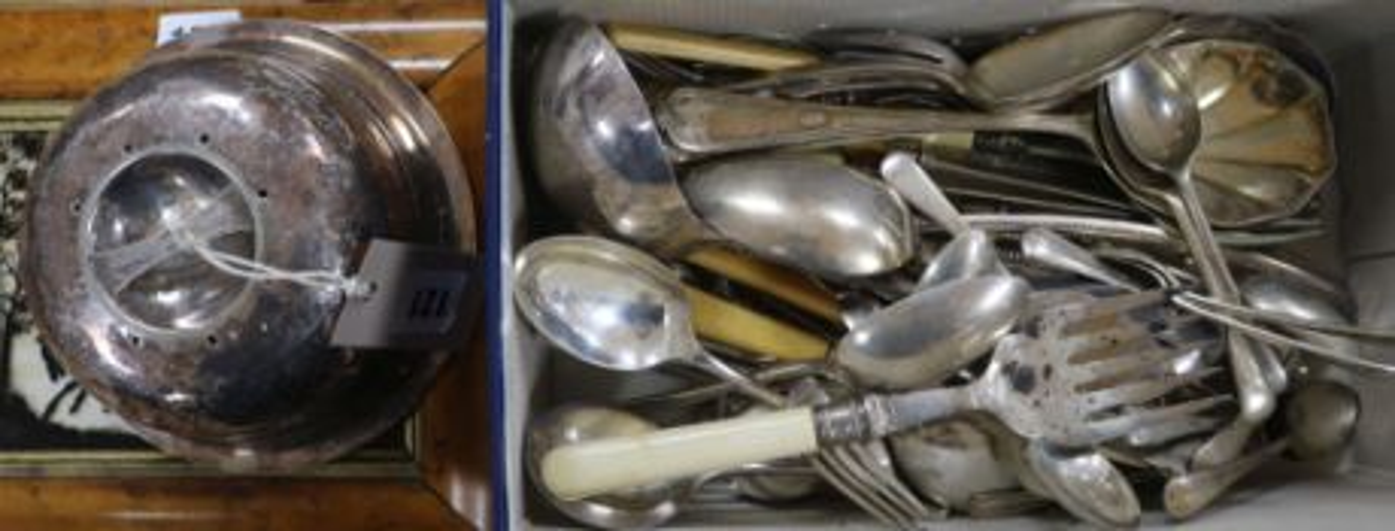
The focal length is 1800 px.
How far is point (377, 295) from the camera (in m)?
0.633
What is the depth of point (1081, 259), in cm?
63.9
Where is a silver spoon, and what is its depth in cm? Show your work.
Pixel: (1226, 153)
Endpoints: (656, 116), (1329, 147)
Apparent size = √((1329 − 656)² + (147 − 116)²) = 674 px
Real size ≈ 24.6 cm
Depth = focal length × real size ÷ apparent size = 1800 × 24.6 ÷ 674 = 65.7 cm
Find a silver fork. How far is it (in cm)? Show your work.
Pixel: (1011, 389)
Endpoints: (544, 474), (1205, 371)
Apparent size = √((1205 − 544)² + (474 − 371)²) = 669 px
Real size ≈ 22.7 cm
Depth = focal length × real size ÷ apparent size = 1800 × 22.7 ÷ 669 = 61.1 cm
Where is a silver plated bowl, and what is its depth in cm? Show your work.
Pixel: (259, 198)
Endpoints: (156, 441), (326, 34)
Apparent size = √((326 − 156)² + (441 − 34)²) = 441 px
Real size ≈ 15.7 cm
Depth = focal length × real size ÷ apparent size = 1800 × 15.7 ÷ 441 = 64.1 cm
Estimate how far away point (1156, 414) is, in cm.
63.0
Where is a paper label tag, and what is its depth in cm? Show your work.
Pixel: (410, 298)
Endpoints: (335, 326), (474, 274)
Apparent size = √((474 − 335)² + (326 − 274)²) = 148 px
Real size ≈ 5.3 cm
Depth = focal length × real size ÷ apparent size = 1800 × 5.3 ÷ 148 = 64.5 cm
